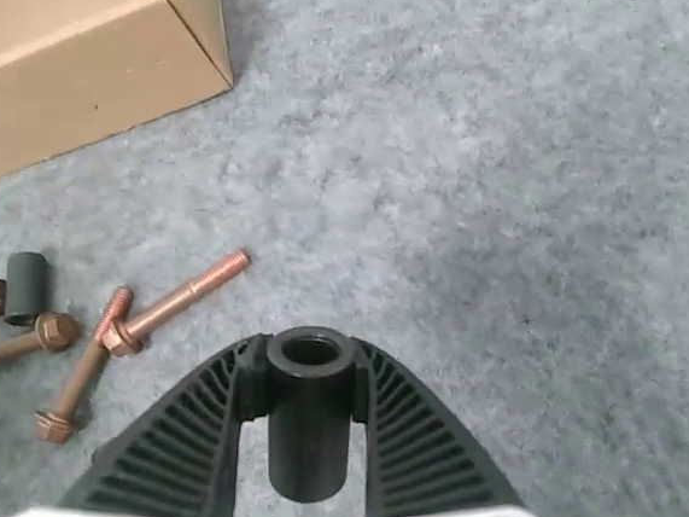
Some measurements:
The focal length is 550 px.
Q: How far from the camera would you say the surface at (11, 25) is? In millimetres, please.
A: 362 millimetres.
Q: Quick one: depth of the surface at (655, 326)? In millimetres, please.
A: 206 millimetres.
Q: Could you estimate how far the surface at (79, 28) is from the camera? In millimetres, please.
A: 237 millimetres.
